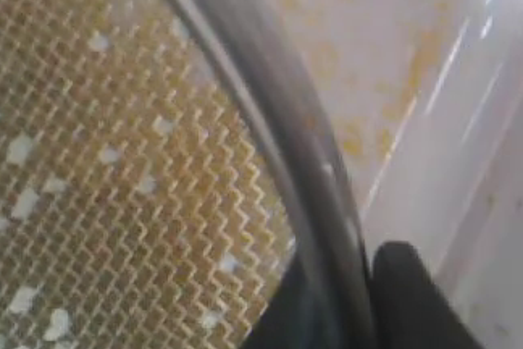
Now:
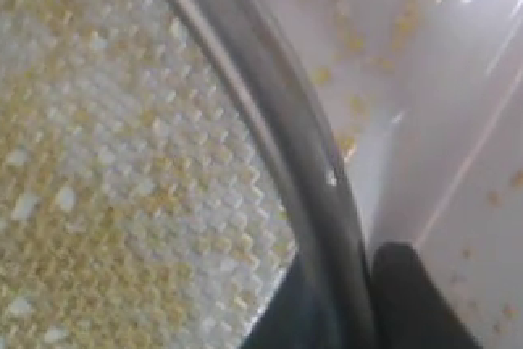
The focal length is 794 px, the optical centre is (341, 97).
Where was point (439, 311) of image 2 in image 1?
on the gripper
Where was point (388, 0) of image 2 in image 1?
out of view
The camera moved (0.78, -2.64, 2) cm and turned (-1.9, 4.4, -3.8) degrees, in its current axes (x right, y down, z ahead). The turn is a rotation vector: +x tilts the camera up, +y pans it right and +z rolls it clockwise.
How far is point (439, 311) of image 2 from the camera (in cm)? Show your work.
In image 1: it moves with the camera, so can't triangulate
Depth ≈ 9.4 cm
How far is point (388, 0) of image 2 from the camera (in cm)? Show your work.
In image 1: out of view, so can't triangulate
Depth ≈ 13.2 cm
